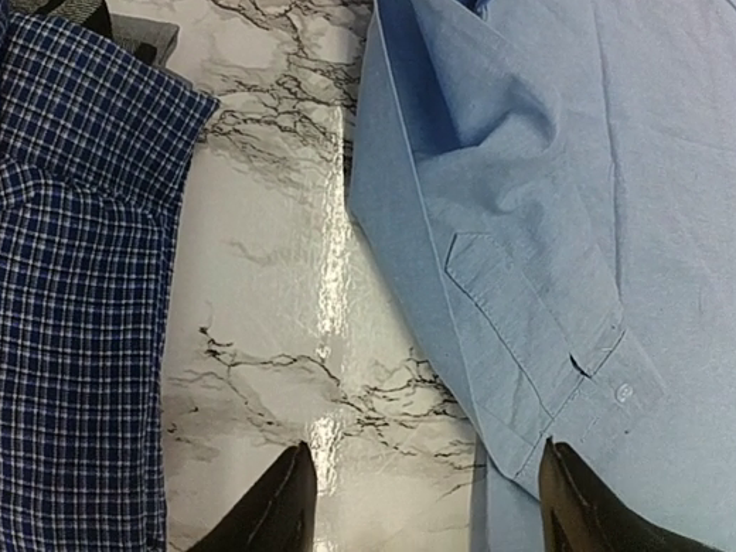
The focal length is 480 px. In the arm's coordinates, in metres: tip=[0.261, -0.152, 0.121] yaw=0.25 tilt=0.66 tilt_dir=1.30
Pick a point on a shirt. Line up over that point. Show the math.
Shirt: pixel (79, 135)
Going straight down, the gripper lands at: (332, 376)
Error right in the picture: about -0.098 m
Error up in the picture: about 0.087 m
Picture right, in the arm's axes = (cos(yaw), sin(yaw)) = (cos(0.25), sin(0.25)) = (0.969, 0.247)
Picture up, in the arm's axes = (-sin(yaw), cos(yaw)) = (-0.247, 0.969)
Move = error right * picture right + error up * picture up = -0.098 * (0.969, 0.247) + 0.087 * (-0.247, 0.969) = (-0.116, 0.060) m
Goal = tip + move = (0.261, -0.152) + (-0.116, 0.060) = (0.145, -0.092) m
Length of the move = sqrt((-0.116)^2 + 0.060^2) = 0.131 m
Lined up before the move (within 0.02 m)? 0.131 >= 0.02, so no
